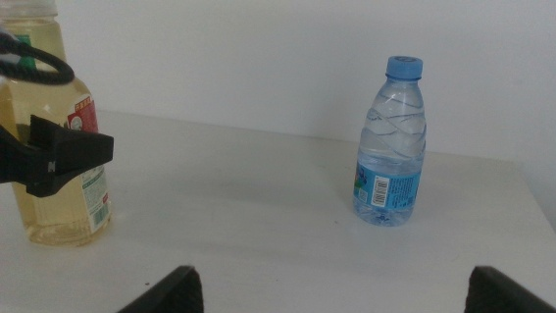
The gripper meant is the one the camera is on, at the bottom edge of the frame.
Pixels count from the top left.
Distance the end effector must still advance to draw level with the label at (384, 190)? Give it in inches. 12.2 in.
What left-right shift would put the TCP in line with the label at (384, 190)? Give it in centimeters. 6.5 cm right.
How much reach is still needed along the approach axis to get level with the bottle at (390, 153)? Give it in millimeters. 306 mm.
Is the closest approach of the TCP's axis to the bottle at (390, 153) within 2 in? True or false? False.
